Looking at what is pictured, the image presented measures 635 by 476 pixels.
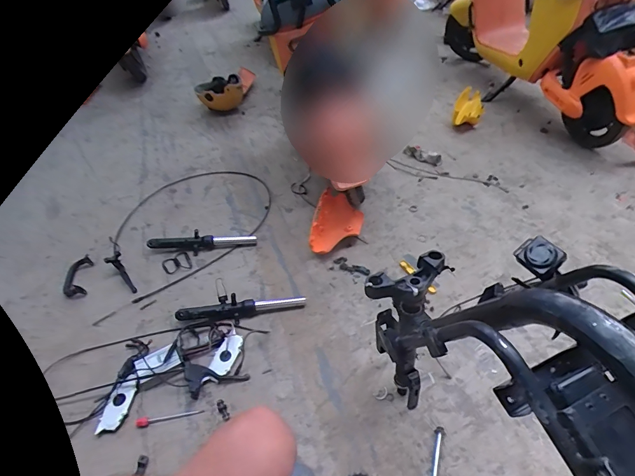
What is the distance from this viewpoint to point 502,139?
173.4 centimetres

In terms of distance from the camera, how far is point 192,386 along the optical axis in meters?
0.88

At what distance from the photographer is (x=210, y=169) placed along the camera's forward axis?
1.66 meters

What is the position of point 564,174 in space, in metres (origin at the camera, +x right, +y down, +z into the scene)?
(1.023, -0.265, 1.527)

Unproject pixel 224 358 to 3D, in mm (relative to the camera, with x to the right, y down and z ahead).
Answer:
(-241, 312, 955)

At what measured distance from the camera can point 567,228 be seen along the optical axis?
131.1 cm

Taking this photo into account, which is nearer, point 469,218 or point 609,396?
point 609,396

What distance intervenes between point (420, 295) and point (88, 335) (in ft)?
3.10

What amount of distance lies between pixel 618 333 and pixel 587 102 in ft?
5.17

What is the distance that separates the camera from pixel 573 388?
1.127 ft

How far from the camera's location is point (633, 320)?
43.6cm

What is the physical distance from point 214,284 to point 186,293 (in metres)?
0.09

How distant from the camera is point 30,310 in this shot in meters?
1.12

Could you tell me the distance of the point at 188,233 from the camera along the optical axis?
1.34 m

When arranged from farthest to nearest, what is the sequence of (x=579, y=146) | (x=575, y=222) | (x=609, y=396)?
1. (x=579, y=146)
2. (x=575, y=222)
3. (x=609, y=396)

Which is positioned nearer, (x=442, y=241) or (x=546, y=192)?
(x=442, y=241)

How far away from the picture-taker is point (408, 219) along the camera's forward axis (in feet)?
4.39

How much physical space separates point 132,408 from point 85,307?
40.7cm

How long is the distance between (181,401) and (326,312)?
0.44 metres

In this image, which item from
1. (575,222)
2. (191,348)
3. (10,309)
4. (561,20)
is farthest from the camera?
(561,20)

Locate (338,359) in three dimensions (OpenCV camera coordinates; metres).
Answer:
(0.054, 0.317, 0.965)

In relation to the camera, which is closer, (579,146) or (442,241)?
(442,241)

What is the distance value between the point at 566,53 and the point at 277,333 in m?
1.66
